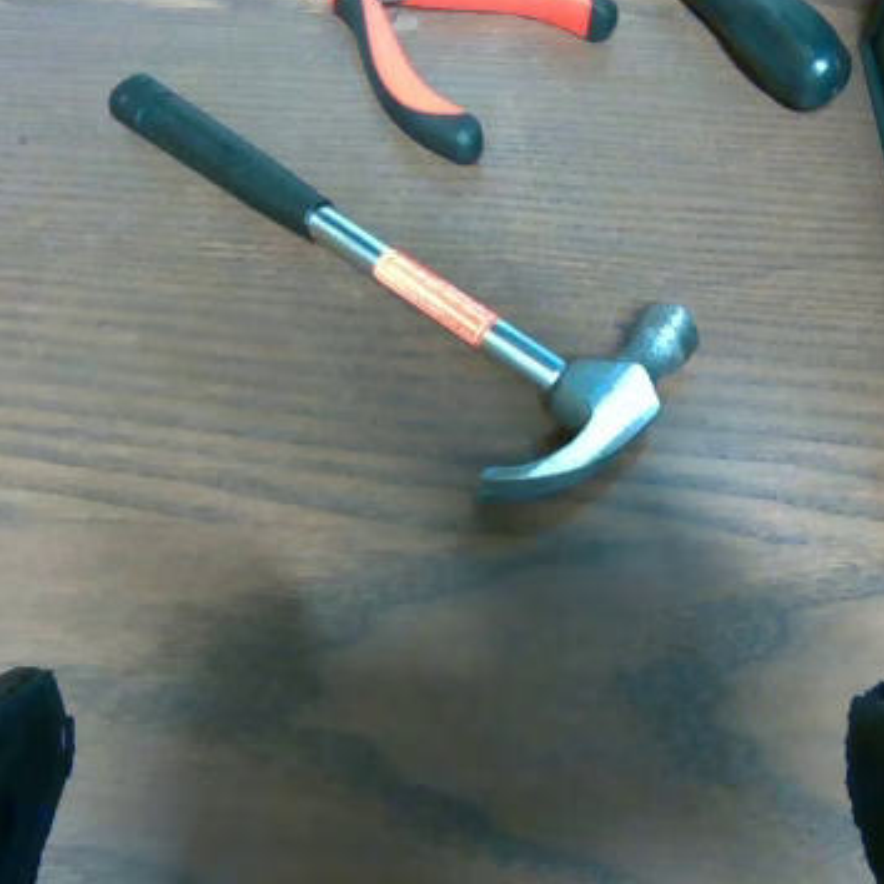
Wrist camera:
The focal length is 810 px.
<question>Which border of the image, left or right, is farther from the handle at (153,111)?</question>
<answer>right</answer>
<question>If the handle were moved to the opposite side of the gripper, would it then be to the right of the gripper from the camera's view?</question>
<answer>yes</answer>
